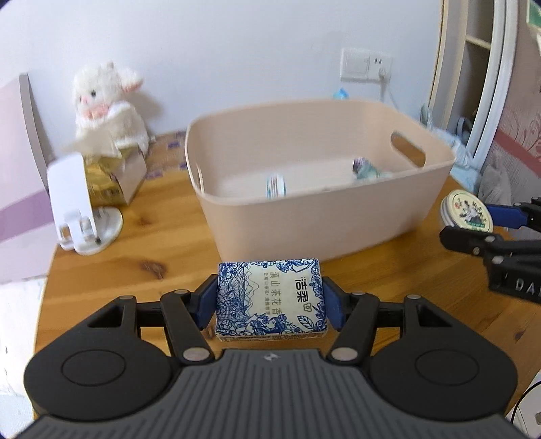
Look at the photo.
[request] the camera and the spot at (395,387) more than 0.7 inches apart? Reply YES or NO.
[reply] YES
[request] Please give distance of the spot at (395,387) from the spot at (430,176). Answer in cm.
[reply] 23.2 centimeters
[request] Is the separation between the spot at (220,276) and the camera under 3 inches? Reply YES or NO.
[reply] NO
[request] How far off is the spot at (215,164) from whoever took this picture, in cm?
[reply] 35.5 centimeters
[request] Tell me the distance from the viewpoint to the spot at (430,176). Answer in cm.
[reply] 21.5 centimeters
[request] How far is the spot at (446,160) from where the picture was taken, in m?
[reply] 0.251 meters
